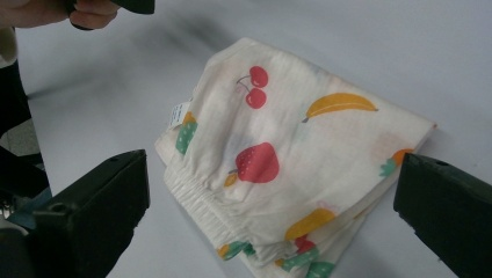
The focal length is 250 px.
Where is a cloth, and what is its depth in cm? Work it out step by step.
Pixel: (284, 150)
Edges: (218, 252), (333, 75)
Size in the image = sqrt((333 - 218)^2 + (252 - 75)^2) = 211 px
Physical size ≈ 14.2 cm
Distance from the camera = focal length * physical size / size in the image = 250 * 14.2 / 211 = 16.8 cm
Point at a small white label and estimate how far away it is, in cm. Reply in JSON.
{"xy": [178, 112], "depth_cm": 21.4}
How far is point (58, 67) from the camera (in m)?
0.343
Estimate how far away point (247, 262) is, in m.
0.157
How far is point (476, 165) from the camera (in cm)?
14.1
